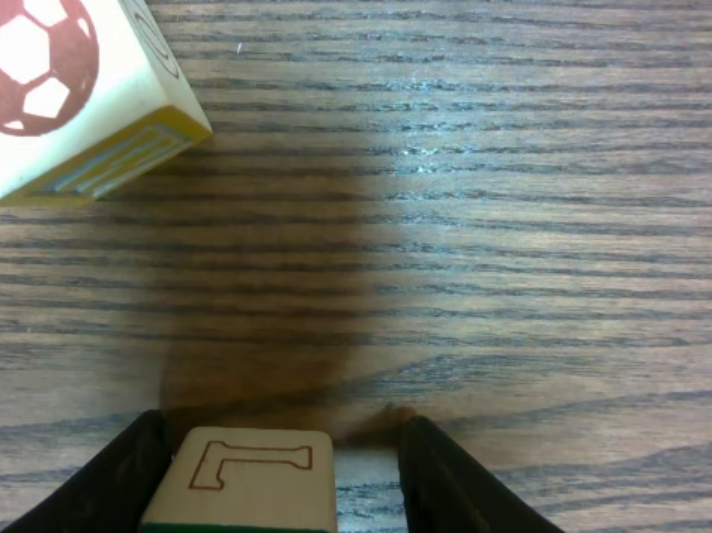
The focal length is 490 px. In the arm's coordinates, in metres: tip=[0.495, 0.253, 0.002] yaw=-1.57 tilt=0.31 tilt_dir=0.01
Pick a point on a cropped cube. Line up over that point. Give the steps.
Cropped cube: at (250, 478)
Spot straight below the gripper: (296, 439)
Gap right in the picture ≈ -0.007 m
Gap up in the picture ≈ 0.001 m
Picture right, in the arm's axes = (cos(yaw), sin(yaw)) = (cos(-1.57), sin(-1.57)) = (0.001, -1.000)
Picture up, in the arm's axes = (-sin(yaw), cos(yaw)) = (1.000, 0.001)
Move = gap right × picture right + gap up × picture up = -0.007 × (0.001, -1.000) + 0.001 × (1.000, 0.001) = (0.001, 0.007) m
New position = tip + move = (0.495, 0.253) + (0.001, 0.007) = (0.496, 0.260) m
Length of the move = √(0.001² + 0.007²) = 0.007 m
Lined up already (within 0.02 m)? 0.007 < 0.02, so yes
